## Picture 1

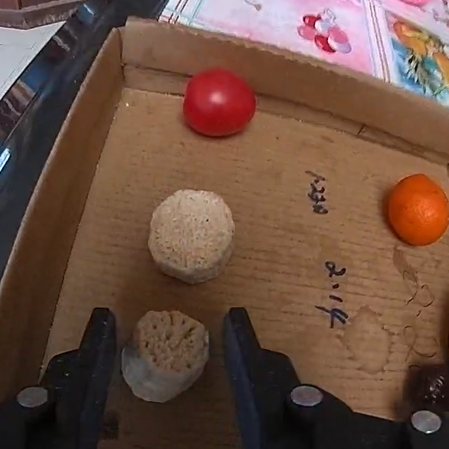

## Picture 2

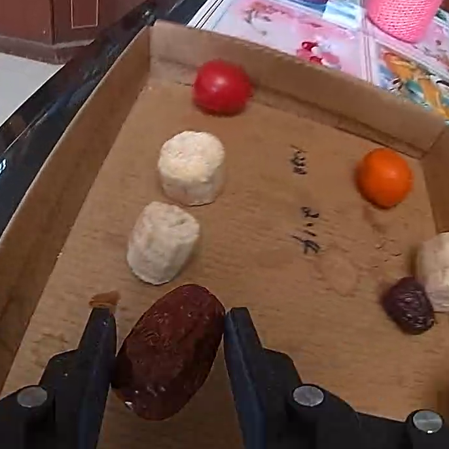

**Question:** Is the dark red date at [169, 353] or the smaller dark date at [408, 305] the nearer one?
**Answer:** dark red date

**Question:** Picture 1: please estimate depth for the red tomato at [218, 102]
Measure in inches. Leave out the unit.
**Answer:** 6.5

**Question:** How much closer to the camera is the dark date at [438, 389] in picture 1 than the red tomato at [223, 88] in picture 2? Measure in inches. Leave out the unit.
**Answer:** 3.5

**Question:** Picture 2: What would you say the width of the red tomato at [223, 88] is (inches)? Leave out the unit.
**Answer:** 1.3

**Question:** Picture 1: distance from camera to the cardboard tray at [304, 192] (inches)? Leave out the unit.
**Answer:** 6.8

